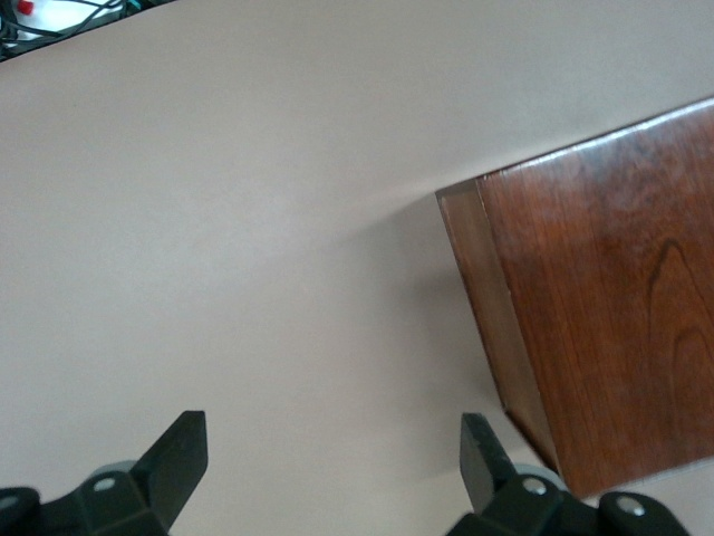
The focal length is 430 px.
Point x=480, y=304 further away than point x=542, y=377? Yes or no?
Yes
Is the distance from the camera to point x=131, y=50 smaller than the distance from the camera to the cabinet at x=609, y=300? Yes or no?
No
From the camera's viewpoint, is point x=348, y=142 closer in than point x=47, y=516? Yes or no?
No
i need the depth for point x=615, y=457
[centimeters] Use a full sentence.
From the look of it, point x=615, y=457 is 43.1 centimetres from the camera.
If you measured straight from point x=542, y=377 to the cabinet at x=609, y=300 with a ruler, what would you get in centimeters? Use a full sentence.
The Euclidean distance from point x=542, y=377 to the cabinet at x=609, y=300 measures 9.7 centimetres.
please estimate depth for point x=280, y=22
[centimeters] Use a full sentence.
From the viewpoint of this photo, point x=280, y=22 is 58.2 centimetres away.
So how far is point x=348, y=142 from point x=280, y=22 in centimeters? Use a full sentence.
A string stretched from point x=348, y=142 to point x=280, y=22 would measure 18.3 centimetres.
